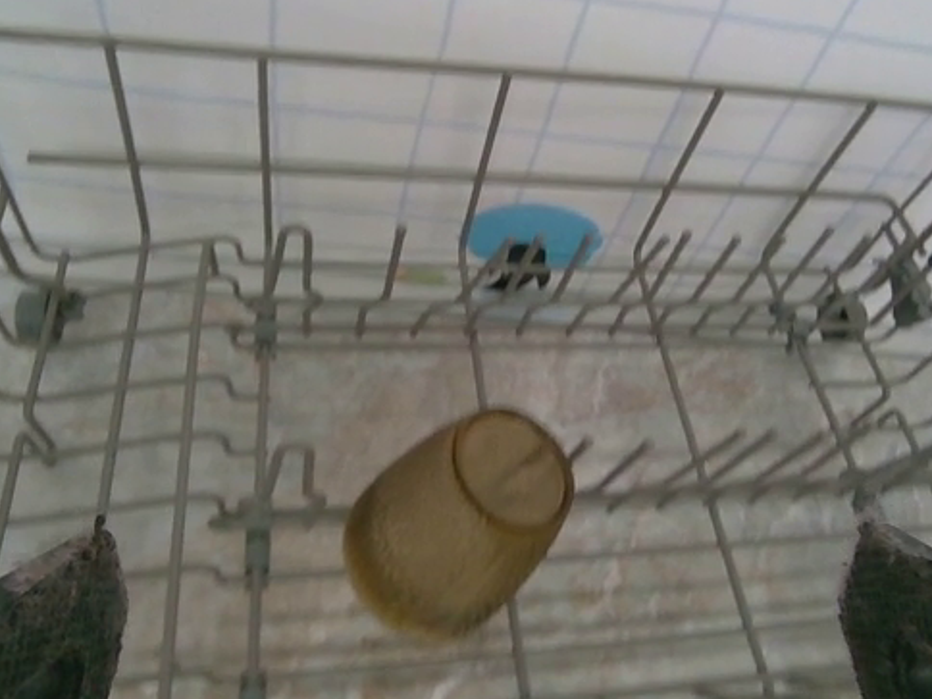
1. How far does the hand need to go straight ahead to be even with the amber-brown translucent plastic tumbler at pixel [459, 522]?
12.7 centimetres.
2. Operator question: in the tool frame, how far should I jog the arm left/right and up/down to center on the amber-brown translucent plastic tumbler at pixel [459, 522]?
Left 0.7 centimetres; down 11.2 centimetres.
